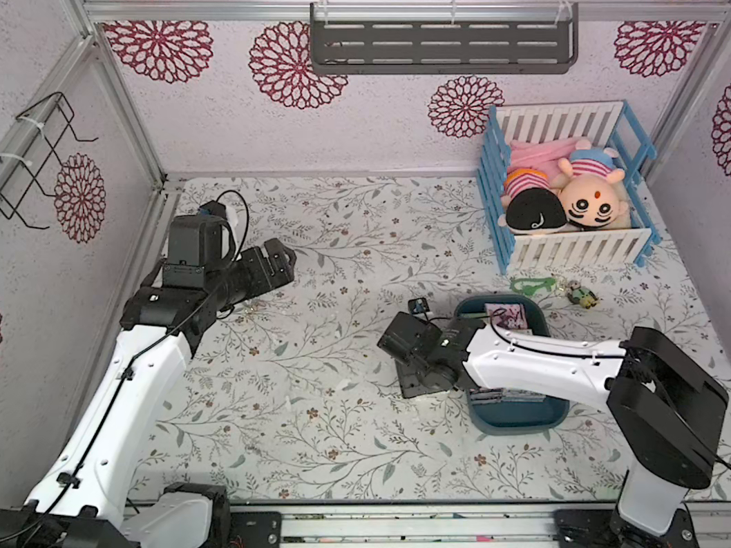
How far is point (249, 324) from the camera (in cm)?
98.9
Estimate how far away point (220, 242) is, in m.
0.629
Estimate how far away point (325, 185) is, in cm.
122.8
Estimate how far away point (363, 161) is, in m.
1.264
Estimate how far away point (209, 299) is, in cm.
57.6
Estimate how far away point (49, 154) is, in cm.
82.4
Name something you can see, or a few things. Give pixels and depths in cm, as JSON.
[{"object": "sloth figure keychain", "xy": [584, 297], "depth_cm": 100.9}, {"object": "pink plush doll", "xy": [536, 162], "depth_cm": 113.9}, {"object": "peach face plush doll", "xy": [589, 181], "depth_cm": 104.2}, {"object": "blue white toy crib", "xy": [614, 124], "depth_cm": 112.3}, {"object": "black-haired plush doll", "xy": [538, 207], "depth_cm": 100.4}]
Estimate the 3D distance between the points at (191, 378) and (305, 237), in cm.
36.5
